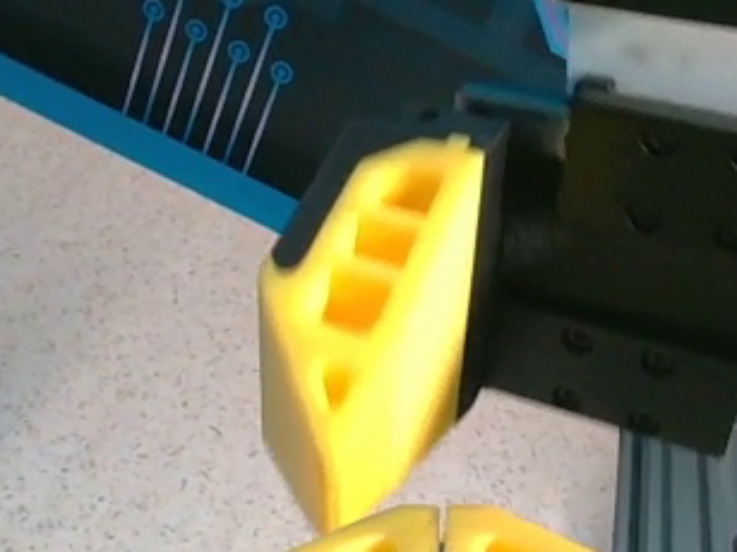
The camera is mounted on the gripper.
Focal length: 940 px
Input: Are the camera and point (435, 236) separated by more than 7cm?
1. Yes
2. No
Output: 1. Yes
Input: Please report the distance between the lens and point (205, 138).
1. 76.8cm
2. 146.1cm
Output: 1. 76.8cm
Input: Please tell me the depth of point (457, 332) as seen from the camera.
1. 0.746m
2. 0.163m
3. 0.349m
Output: 2. 0.163m
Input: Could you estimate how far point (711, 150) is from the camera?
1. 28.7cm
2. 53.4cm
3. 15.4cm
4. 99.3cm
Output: 3. 15.4cm
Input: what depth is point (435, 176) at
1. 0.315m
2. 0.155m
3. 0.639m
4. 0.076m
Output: 2. 0.155m
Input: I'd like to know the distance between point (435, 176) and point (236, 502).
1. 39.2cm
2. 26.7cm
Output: 1. 39.2cm
